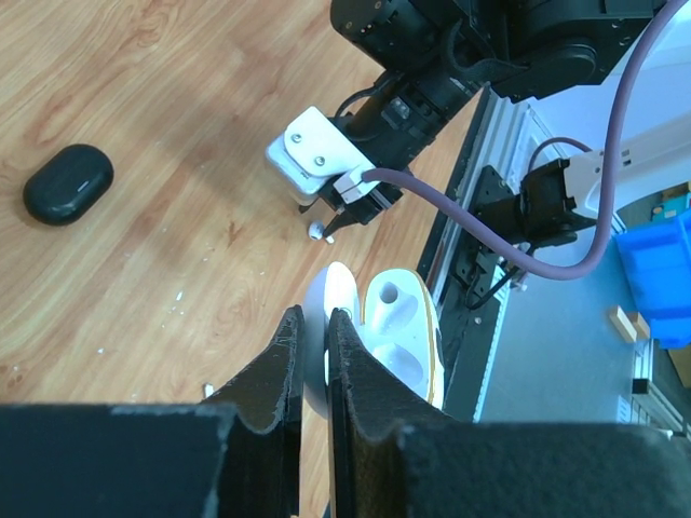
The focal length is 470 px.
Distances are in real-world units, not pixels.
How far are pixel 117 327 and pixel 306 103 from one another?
0.977 feet

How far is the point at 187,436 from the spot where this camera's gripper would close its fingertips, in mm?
116

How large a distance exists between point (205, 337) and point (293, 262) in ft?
0.365

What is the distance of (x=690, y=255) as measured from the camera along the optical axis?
2.738ft

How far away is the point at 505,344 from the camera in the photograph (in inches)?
24.80

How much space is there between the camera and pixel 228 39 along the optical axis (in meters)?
0.446

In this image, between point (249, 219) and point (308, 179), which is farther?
point (249, 219)

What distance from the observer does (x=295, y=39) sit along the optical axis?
1.650ft

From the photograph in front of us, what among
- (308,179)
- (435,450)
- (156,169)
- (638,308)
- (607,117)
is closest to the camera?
(435,450)

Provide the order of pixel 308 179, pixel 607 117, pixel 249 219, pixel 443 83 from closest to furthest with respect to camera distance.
1. pixel 308 179
2. pixel 443 83
3. pixel 249 219
4. pixel 607 117

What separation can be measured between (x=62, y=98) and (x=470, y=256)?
475 millimetres

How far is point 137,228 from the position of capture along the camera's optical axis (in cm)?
35.4

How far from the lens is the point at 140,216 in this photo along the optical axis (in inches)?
14.07

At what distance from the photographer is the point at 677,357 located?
327.5cm

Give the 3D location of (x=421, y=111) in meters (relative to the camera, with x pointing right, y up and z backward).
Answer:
(0.052, 0.102, -0.325)

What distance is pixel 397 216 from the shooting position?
0.549 meters

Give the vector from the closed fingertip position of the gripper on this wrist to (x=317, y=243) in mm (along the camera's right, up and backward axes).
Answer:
(-19, 34, -316)

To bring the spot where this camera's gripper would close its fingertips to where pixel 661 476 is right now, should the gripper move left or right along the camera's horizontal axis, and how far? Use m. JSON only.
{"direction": "right", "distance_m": 0.031}

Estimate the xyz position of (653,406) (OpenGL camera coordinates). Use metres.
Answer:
(0.551, -0.264, -0.854)

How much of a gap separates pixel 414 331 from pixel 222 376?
26.4 centimetres

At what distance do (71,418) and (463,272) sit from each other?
58.7cm

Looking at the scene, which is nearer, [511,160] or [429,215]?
[429,215]

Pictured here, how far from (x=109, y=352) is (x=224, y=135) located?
21.2 centimetres

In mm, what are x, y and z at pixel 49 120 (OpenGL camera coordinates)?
(-217, 101, -329)

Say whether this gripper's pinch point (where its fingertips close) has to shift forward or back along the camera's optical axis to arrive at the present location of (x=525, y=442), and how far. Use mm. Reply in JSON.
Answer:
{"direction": "back", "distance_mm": 115}

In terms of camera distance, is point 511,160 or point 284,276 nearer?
point 284,276

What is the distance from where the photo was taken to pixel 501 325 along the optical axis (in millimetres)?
632
